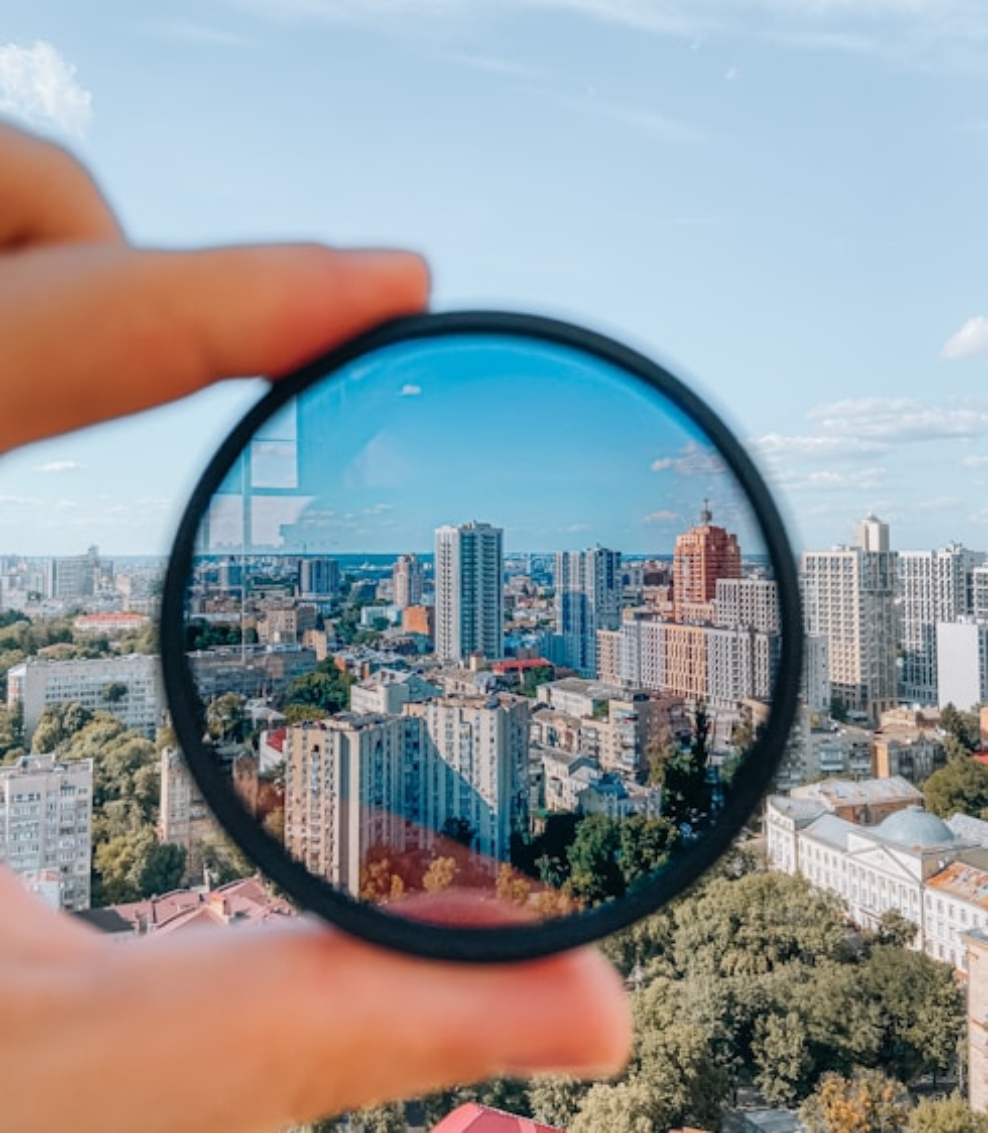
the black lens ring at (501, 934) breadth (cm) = 8
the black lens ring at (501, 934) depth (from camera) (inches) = 6
